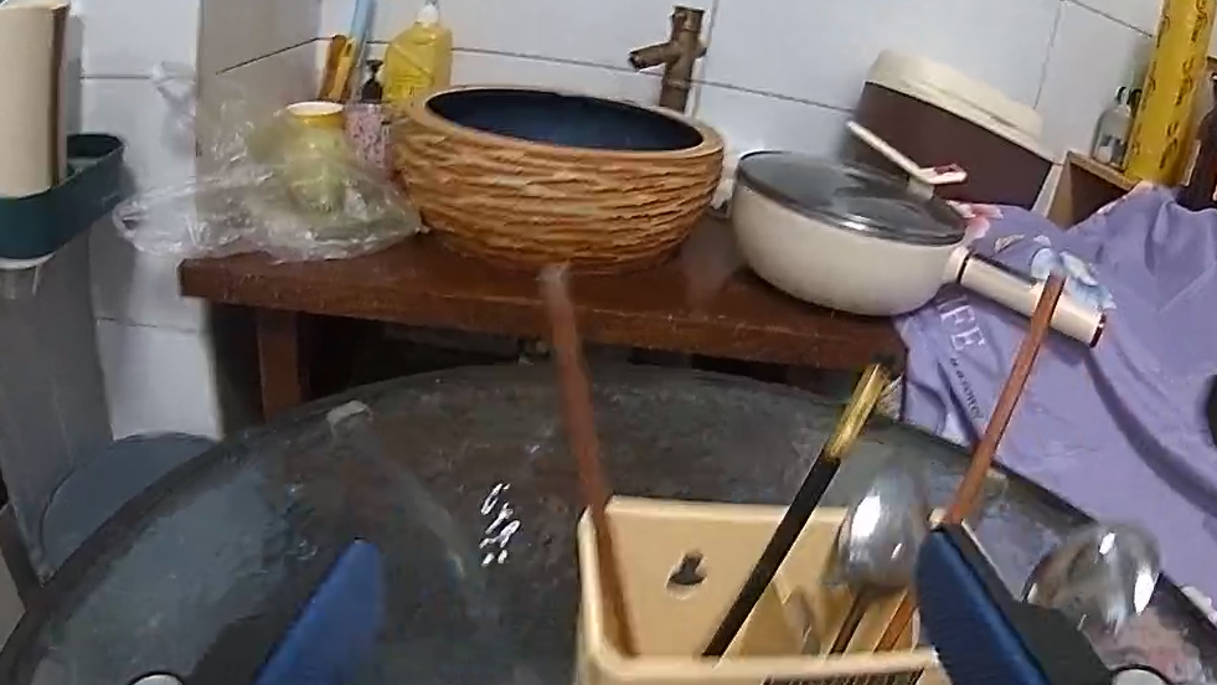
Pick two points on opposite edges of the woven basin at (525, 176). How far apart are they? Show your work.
True size ≈ 34.7 cm
Edge pixels: (395, 158), (707, 204)
Apparent size = √((707 - 395)² + (204 - 158)²) = 315 px
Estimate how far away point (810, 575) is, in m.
0.271
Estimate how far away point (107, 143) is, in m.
0.638
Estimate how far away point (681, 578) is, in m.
0.263
